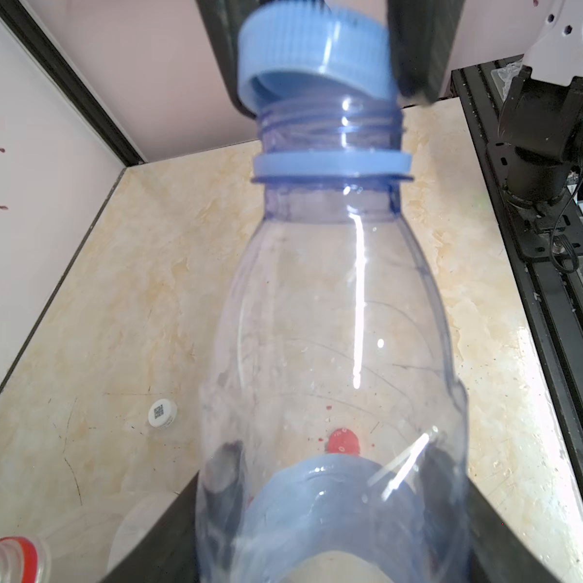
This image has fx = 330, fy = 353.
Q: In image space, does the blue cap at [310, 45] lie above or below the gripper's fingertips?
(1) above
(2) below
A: (1)
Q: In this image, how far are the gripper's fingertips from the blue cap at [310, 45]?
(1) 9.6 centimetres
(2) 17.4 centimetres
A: (1)
